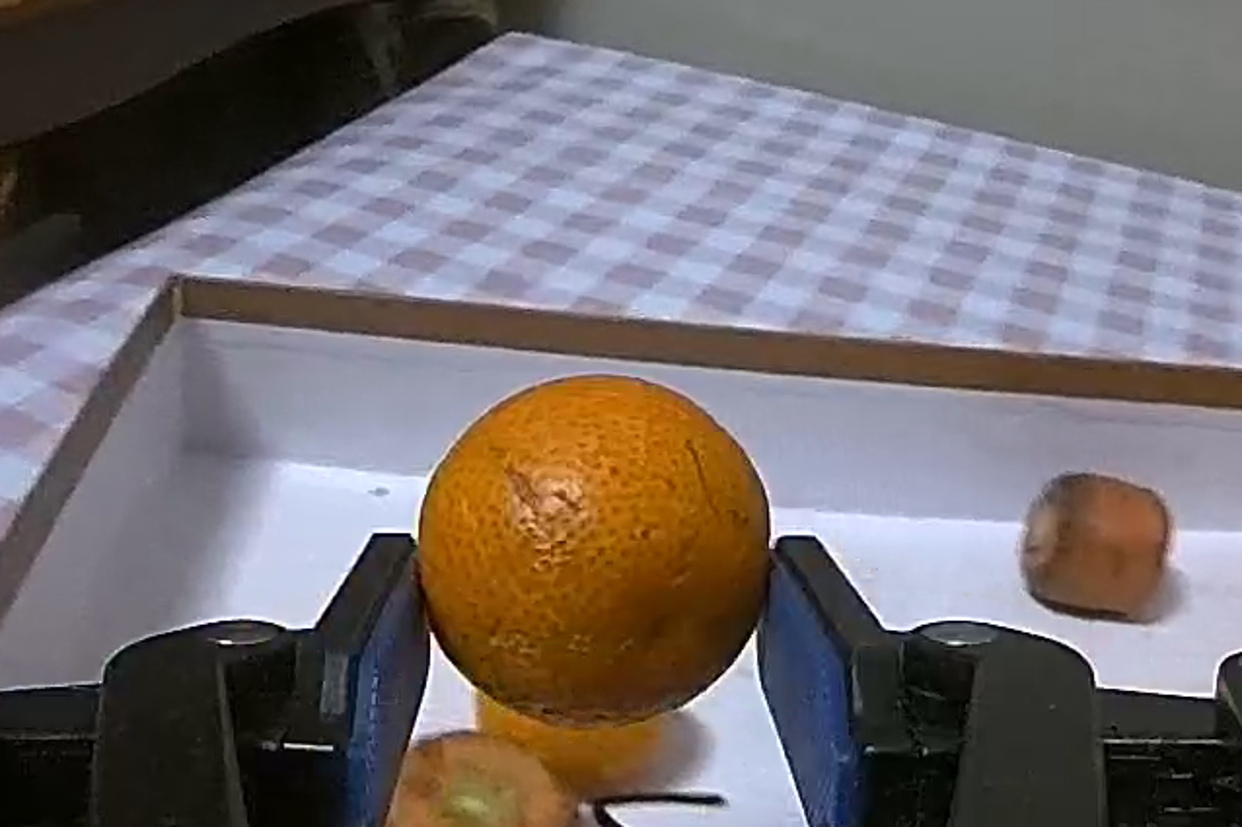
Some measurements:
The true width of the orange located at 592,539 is 3.5 centimetres.
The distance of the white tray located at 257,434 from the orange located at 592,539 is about 20.3 centimetres.
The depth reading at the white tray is 32.3 centimetres.
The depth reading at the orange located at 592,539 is 13.6 centimetres.
